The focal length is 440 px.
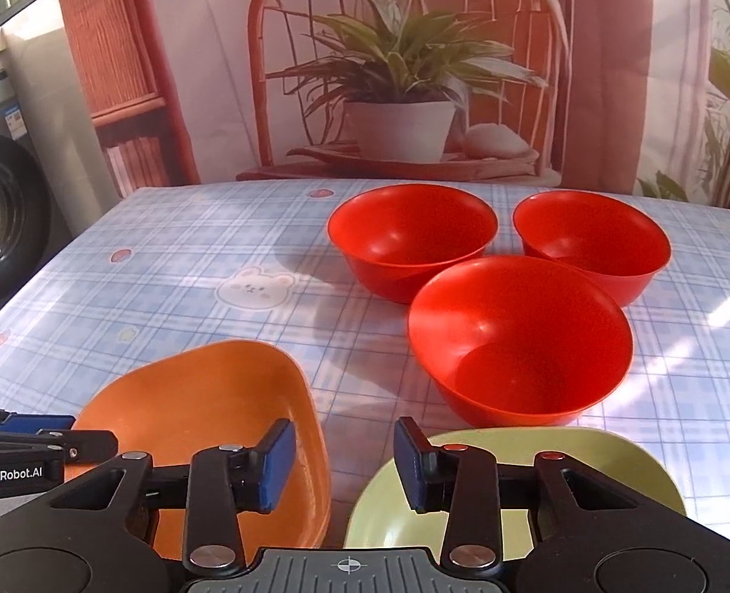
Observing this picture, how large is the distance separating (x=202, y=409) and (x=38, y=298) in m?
0.315

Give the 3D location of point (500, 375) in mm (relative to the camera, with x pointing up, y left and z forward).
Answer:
(-44, -78, 242)

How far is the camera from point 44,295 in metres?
0.380

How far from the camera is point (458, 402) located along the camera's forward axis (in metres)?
0.190

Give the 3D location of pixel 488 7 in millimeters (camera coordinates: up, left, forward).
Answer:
(343, -149, 426)

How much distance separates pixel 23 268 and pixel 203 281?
1111 mm

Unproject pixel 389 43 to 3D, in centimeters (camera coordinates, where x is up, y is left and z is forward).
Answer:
(31.3, -3.3, 48.1)

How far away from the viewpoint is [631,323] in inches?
10.57

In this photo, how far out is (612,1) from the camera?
1.236 ft

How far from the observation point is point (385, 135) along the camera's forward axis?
55.8 cm

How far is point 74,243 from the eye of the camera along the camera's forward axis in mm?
471

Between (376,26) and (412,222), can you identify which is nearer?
(412,222)

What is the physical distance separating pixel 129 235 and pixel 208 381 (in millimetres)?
330

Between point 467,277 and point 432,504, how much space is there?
177 millimetres

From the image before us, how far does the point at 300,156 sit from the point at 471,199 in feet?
1.187

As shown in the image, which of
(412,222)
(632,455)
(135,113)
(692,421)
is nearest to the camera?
(632,455)

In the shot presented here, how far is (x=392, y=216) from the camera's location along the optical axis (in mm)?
343

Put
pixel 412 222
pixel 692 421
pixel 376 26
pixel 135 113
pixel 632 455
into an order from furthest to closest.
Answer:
pixel 135 113, pixel 376 26, pixel 412 222, pixel 692 421, pixel 632 455

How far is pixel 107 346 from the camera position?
30.5cm

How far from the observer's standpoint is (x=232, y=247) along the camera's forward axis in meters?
0.399

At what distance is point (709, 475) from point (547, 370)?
0.119 m

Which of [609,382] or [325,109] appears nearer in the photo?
[609,382]
